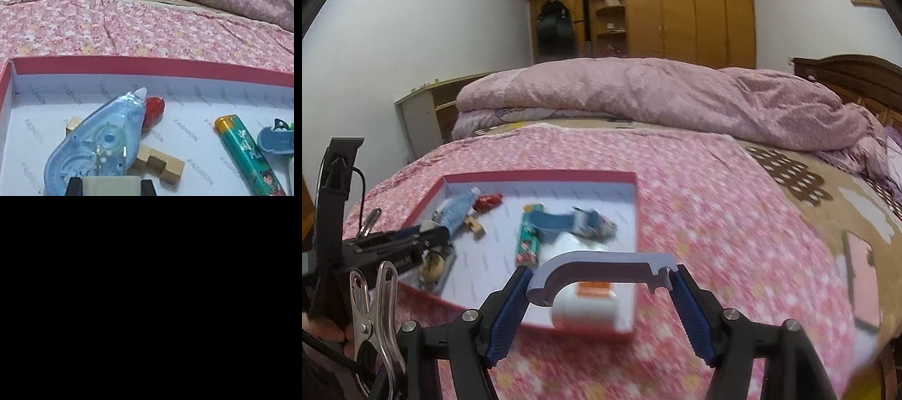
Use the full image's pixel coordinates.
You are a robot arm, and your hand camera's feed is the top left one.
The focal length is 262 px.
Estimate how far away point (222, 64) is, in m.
0.199
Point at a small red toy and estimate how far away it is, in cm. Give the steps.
Pixel: (153, 109)
Endpoints: (152, 128), (156, 96)
Size in pixels = √((156 − 152)² + (128 − 96)²) = 32 px
True size ≈ 2.3 cm
Depth = focal length × true size ÷ size in pixels = 262 × 2.3 ÷ 32 = 18.8 cm
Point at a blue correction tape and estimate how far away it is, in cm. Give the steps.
Pixel: (94, 143)
Endpoints: (44, 189), (144, 117)
Size in pixels = √((144 − 44)² + (189 − 117)²) = 123 px
True size ≈ 7.1 cm
Depth = focal length × true size ÷ size in pixels = 262 × 7.1 ÷ 123 = 15.1 cm
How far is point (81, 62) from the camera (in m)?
0.181
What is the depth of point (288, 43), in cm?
41.9
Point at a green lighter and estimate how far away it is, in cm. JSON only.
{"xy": [249, 165], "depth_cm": 15.9}
